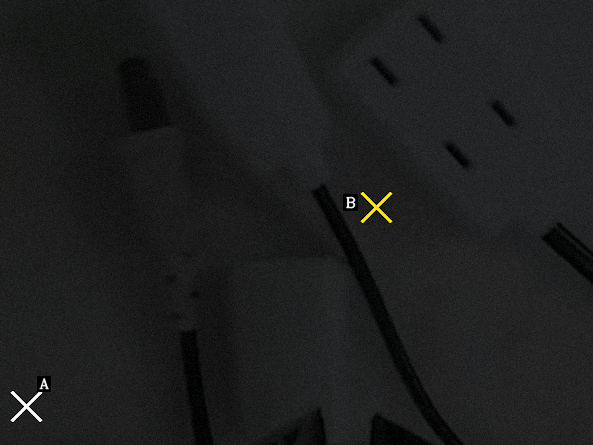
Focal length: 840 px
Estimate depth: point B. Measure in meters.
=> 0.167
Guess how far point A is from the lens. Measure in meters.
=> 0.173
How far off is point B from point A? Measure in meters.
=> 0.080
